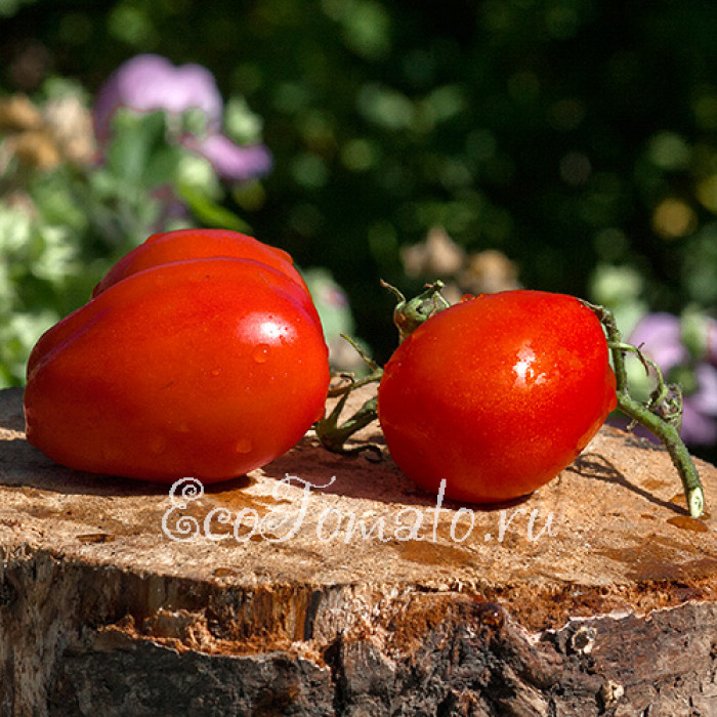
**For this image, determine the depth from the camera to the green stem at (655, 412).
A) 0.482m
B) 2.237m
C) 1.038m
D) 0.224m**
A

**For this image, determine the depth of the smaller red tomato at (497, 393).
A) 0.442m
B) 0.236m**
A

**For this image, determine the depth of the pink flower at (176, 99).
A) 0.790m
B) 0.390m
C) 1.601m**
A

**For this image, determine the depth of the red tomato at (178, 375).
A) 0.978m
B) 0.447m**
B

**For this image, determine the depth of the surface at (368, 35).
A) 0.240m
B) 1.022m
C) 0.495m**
B

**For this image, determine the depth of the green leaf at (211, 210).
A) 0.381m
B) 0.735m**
B

